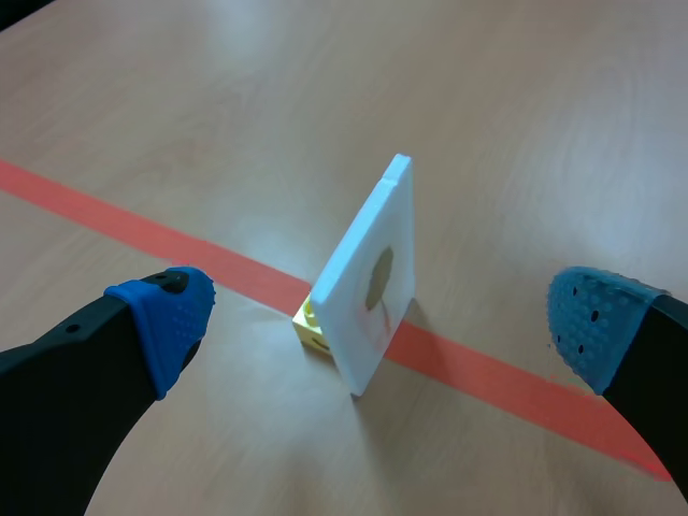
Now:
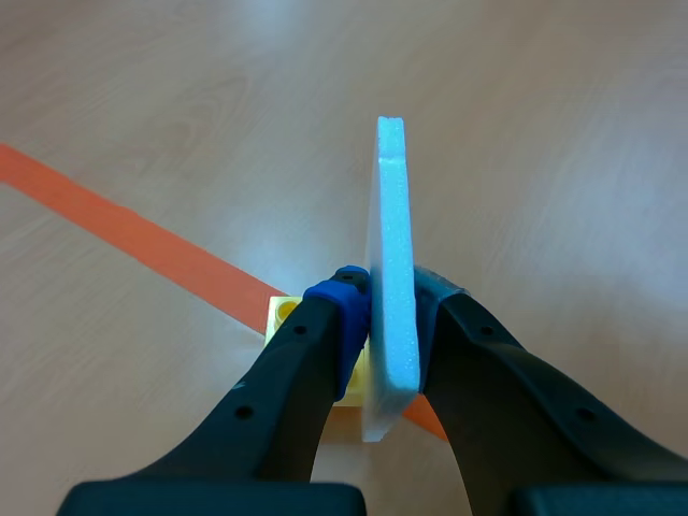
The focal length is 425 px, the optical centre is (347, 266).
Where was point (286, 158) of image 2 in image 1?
[282, 161]
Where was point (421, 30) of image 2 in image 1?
[390, 36]
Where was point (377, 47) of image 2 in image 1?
[352, 55]
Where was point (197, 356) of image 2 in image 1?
[226, 334]
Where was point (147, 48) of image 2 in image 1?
[143, 73]
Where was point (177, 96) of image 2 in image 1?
[177, 114]
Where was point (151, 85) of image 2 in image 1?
[151, 106]
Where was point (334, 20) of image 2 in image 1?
[311, 34]
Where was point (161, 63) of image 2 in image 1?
[158, 86]
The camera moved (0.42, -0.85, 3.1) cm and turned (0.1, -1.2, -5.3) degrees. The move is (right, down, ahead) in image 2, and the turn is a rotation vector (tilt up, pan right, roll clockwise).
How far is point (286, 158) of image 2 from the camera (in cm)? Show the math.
Match in image 1: (282, 161)
Lens distortion: small
With the camera's turn undone = (282, 161) rotated by (-0.1, 1.2, 5.3) degrees = (301, 157)
Shift in x = 301 - 286 = 15 px
Pixels from centre = 301 - 347 = -46 px
Depth = (focal length * move right - pixels from centre * move ahead) / shift = (425 * 0.42 - (-46) * 3.1) / 15 = (178.5 - (-142.6)) / 15 = 321.1 / 15 = 21.4 cm
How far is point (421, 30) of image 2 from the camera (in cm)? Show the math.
Match in image 1: (390, 36)
Lens distortion: small
With the camera's turn undone = (390, 36) rotated by (-0.1, 1.2, 5.3) degrees = (420, 42)
Shift in y = 42 - 30 = 12 px
Pixels from centre = 42 - 266 = -224 px
Depth = (focal length * move down - pixels from centre * move ahead) / shift = (425 * (-0.85) - (-224) * 3.1) / 12 = (-361.25 - (-694.4)) / 12 = 333.15 / 12 = 27.8 cm
